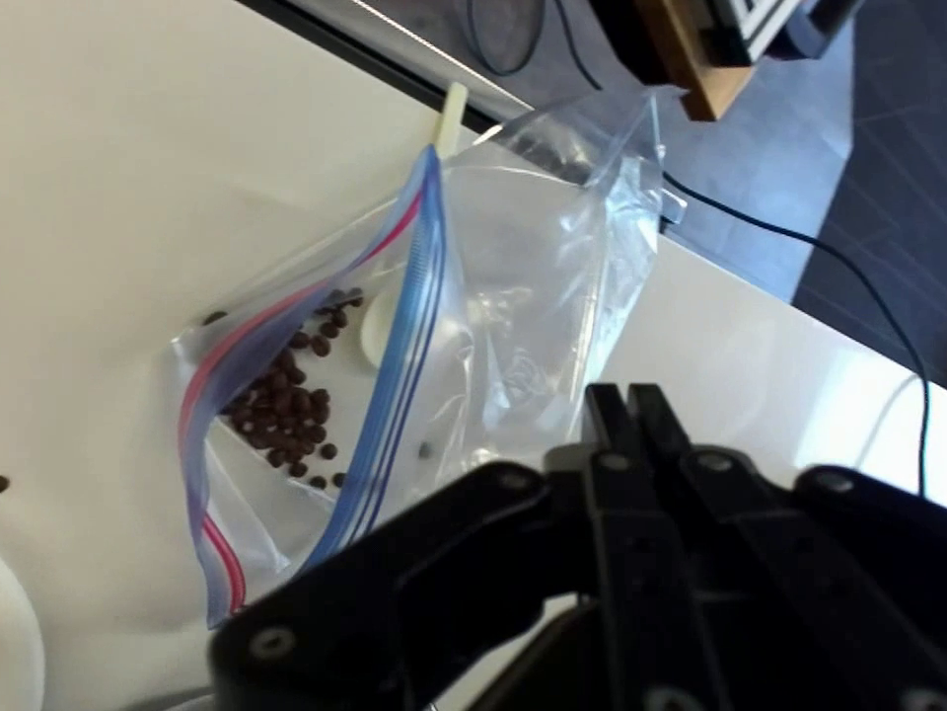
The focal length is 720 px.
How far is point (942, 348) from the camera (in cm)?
327.4
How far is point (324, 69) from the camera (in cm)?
31.5
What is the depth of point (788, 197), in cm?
215.2
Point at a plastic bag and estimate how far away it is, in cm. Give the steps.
Pixel: (510, 243)
Endpoints: (180, 457), (658, 218)
Size in pixels = √((658 - 180)² + (457 - 218)²) = 534 px
Actual size ≈ 24.7 cm
Depth = focal length × actual size / size in pixels = 720 × 24.7 / 534 = 33.3 cm
